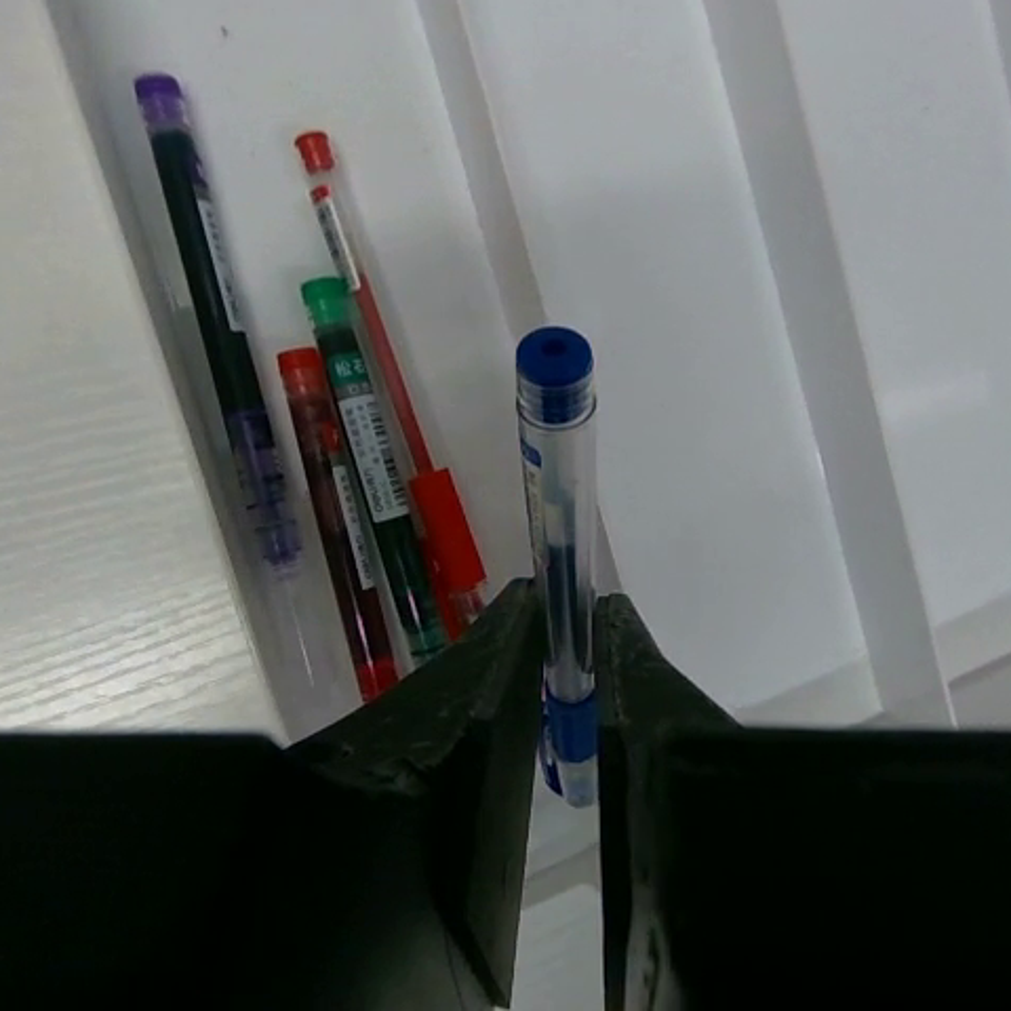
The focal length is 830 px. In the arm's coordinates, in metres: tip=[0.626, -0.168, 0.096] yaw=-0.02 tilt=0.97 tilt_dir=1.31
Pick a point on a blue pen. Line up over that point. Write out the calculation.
Blue pen: at (554, 390)
Where the gripper would land: (566, 605)
Error right in the image ≈ -0.018 m
Error up in the image ≈ 0.029 m
Image right, in the arm's axes = (cos(yaw), sin(yaw)) = (cos(-0.02), sin(-0.02)) = (1.000, -0.020)
Image up, in the arm's axes = (-sin(yaw), cos(yaw)) = (0.020, 1.000)
Move = error right · image right + error up · image up = -0.018 · (1.000, -0.020) + 0.029 · (0.020, 1.000) = (-0.017, 0.029) m
Target = tip + move = (0.626, -0.168) + (-0.017, 0.029) = (0.609, -0.139) m
Distance to move = √((-0.017)² + 0.029²) = 0.034 m
Lined up before the move (within 0.02 m)? 0.034 ≥ 0.02, so no
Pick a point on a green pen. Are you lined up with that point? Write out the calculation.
Green pen: at (327, 295)
Where the gripper would land: (566, 605)
Error right in the image ≈ -0.042 m
Error up in the image ≈ 0.069 m
Image right, in the arm's axes = (cos(yaw), sin(yaw)) = (cos(-0.02), sin(-0.02)) = (1.000, -0.020)
Image up, in the arm's axes = (-sin(yaw), cos(yaw)) = (0.020, 1.000)
Move = error right · image right + error up · image up = -0.042 · (1.000, -0.020) + 0.069 · (0.020, 1.000) = (-0.041, 0.070) m
Target = tip + move = (0.626, -0.168) + (-0.041, 0.070) = (0.585, -0.098) m
Distance to move = √((-0.041)² + 0.070²) = 0.081 m
Lined up (within 0.02 m)? 0.081 ≥ 0.02, so no
